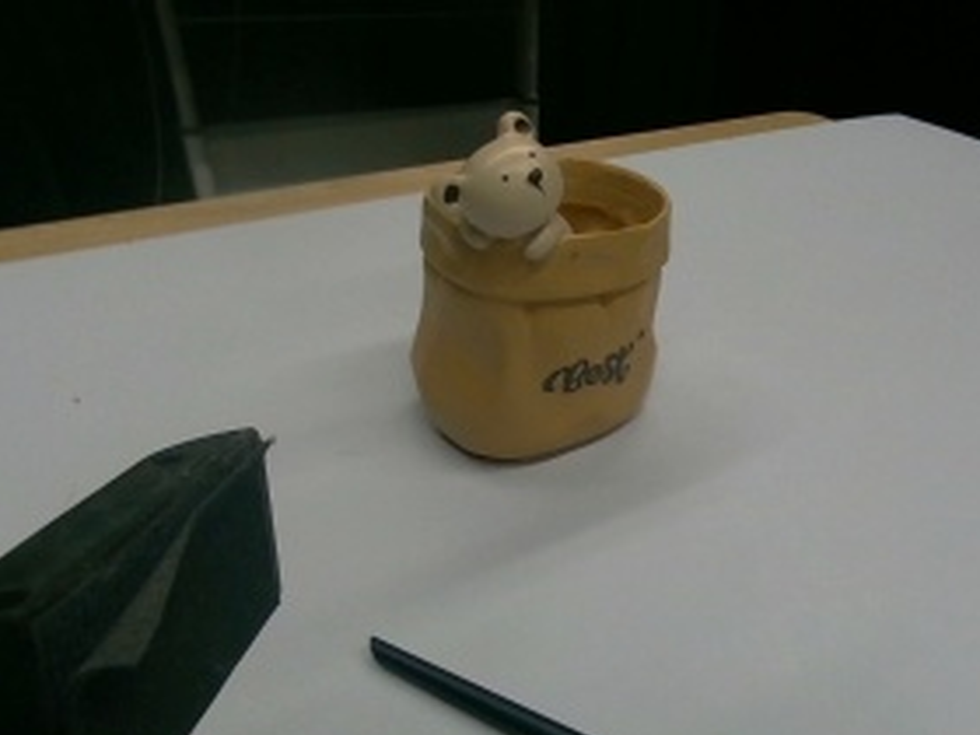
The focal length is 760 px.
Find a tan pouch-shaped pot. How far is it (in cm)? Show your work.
Pixel: (537, 348)
Endpoints: (424, 302), (651, 316)
Apparent span = sqrt((651 - 424)**2 + (316 - 302)**2) = 227 px
True span ~ 7.2 cm
Depth = focal length * true span / apparent span = 760 * 7.2 / 227 = 24.1 cm
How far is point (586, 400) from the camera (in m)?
0.244
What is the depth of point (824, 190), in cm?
48.4
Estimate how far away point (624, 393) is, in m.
0.255
